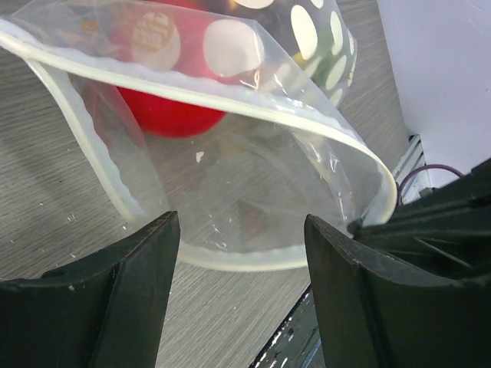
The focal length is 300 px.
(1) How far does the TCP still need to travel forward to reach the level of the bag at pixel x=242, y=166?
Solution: about 10.5 centimetres
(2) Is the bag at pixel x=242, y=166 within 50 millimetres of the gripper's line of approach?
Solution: no
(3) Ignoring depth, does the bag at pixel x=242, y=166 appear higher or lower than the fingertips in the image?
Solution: higher
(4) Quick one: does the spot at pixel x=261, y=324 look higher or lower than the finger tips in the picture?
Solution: lower
